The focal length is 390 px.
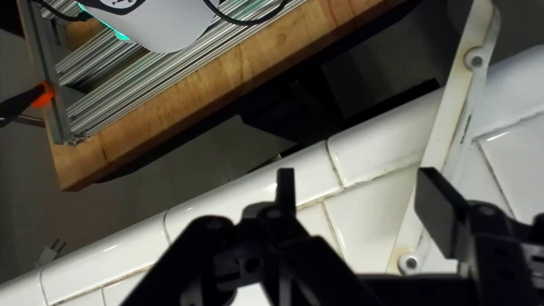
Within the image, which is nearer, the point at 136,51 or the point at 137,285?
the point at 137,285

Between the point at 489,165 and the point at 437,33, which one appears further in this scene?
the point at 437,33

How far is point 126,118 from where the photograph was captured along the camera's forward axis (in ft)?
1.844

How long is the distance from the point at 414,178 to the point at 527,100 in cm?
8.5

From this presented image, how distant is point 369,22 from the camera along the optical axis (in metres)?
0.474

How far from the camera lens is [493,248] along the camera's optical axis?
9.6 cm

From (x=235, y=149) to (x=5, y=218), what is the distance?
114.4 centimetres

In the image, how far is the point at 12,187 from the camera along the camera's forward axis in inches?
66.81

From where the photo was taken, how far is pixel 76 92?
0.576 metres

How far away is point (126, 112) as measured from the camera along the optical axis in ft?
1.830

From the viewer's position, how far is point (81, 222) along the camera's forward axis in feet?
4.956

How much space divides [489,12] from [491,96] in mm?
57

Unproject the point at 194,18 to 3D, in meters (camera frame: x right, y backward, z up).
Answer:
(-0.092, -0.459, 0.160)

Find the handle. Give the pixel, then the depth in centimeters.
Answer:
(445, 129), 22.1 centimeters

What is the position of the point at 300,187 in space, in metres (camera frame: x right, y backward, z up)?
(0.021, -0.290, -0.026)

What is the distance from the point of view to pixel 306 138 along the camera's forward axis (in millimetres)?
783

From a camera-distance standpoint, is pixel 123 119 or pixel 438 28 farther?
pixel 438 28

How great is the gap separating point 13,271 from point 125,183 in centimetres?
67.7
